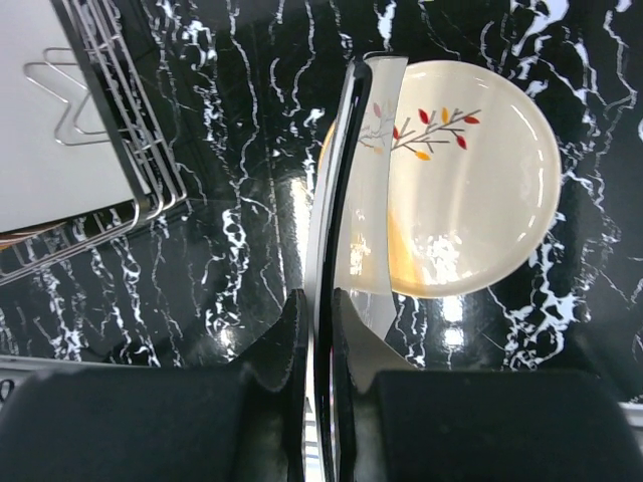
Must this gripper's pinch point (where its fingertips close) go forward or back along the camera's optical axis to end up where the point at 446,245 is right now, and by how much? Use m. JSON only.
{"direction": "forward", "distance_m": 0.215}

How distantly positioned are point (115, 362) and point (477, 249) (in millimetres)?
490

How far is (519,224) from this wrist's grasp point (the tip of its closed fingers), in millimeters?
258

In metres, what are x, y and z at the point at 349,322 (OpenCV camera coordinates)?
(0.006, 0.021, 0.105)

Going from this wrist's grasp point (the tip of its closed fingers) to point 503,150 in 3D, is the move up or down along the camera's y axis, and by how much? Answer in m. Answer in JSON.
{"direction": "up", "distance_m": 0.100}

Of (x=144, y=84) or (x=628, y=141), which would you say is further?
(x=144, y=84)

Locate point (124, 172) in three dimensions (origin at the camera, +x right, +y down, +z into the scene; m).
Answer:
(-0.193, -0.070, 0.375)

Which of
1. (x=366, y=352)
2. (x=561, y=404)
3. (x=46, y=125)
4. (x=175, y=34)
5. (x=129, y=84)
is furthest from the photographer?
(x=129, y=84)

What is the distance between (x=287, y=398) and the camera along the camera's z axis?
0.223 ft

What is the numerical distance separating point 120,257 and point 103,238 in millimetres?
38

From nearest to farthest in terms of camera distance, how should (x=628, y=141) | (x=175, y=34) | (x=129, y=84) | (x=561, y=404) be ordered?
(x=561, y=404), (x=628, y=141), (x=175, y=34), (x=129, y=84)

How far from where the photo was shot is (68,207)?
1.150ft

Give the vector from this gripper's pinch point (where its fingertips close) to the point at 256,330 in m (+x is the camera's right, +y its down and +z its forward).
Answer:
(-0.078, 0.080, 0.307)

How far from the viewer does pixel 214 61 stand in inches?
15.43

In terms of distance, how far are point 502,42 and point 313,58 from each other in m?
0.162

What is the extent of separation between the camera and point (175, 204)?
17.22 inches

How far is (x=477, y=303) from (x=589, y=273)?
0.319 ft

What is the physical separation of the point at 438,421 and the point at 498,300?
14.67 inches

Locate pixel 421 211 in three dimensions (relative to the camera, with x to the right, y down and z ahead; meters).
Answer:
(0.089, -0.031, 0.364)

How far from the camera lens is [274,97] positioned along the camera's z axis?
15.10 inches

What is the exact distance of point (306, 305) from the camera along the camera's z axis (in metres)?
0.124

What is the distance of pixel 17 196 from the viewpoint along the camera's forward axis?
32.2 cm

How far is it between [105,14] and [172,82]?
104mm

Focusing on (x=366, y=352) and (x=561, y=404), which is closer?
(x=561, y=404)

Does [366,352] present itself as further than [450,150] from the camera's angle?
No

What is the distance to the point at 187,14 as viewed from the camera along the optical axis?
0.388m

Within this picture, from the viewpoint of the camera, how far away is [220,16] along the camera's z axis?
379 mm
